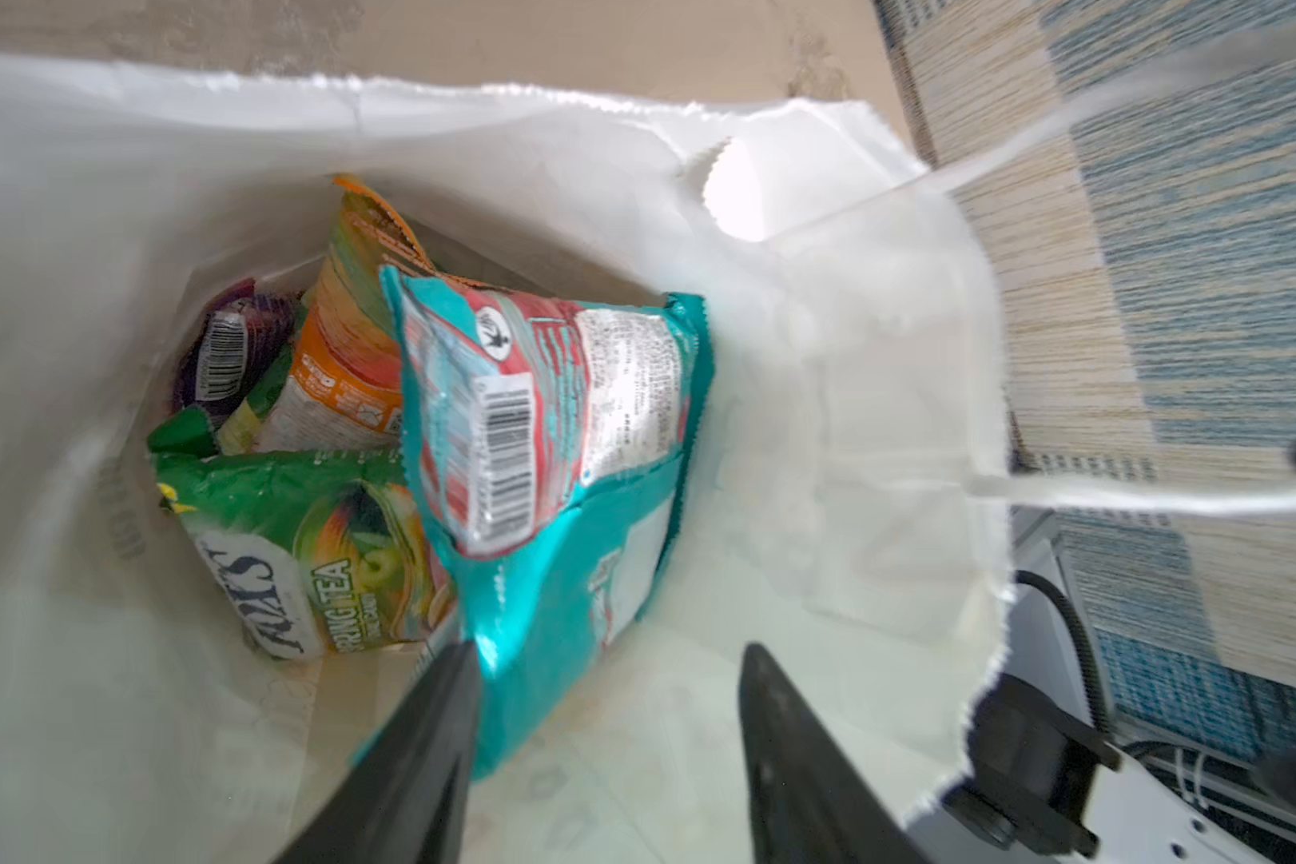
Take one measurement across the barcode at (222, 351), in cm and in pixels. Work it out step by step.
Physical span: about 3.3 cm
Edge pixels: (218, 399), (227, 313)
Apparent span = sqrt((227 - 218)^2 + (399 - 313)^2) = 86 px
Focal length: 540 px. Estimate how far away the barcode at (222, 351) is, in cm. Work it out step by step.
Distance from the camera = focal length * physical span / apparent span = 540 * 3.3 / 86 = 20.7 cm
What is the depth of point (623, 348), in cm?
16.4
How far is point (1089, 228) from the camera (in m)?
0.471
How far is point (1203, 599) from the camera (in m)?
0.494
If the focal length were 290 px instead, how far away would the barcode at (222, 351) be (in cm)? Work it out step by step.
Distance from the camera = focal length * physical span / apparent span = 290 * 3.3 / 86 = 11.1 cm
